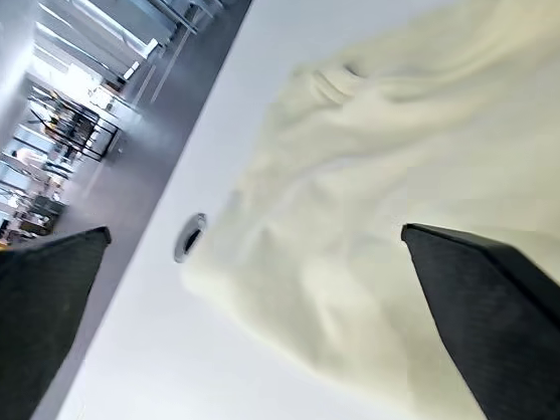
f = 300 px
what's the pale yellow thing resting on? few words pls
a white tabletop
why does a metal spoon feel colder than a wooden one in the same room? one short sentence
Metal conducts heat away from your hand faster than wood does.
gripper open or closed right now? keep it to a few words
open
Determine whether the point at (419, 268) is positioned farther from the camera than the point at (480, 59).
no
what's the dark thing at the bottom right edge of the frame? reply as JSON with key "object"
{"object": "gripper finger"}
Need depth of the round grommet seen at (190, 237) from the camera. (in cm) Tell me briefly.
39.0 centimetres or so.
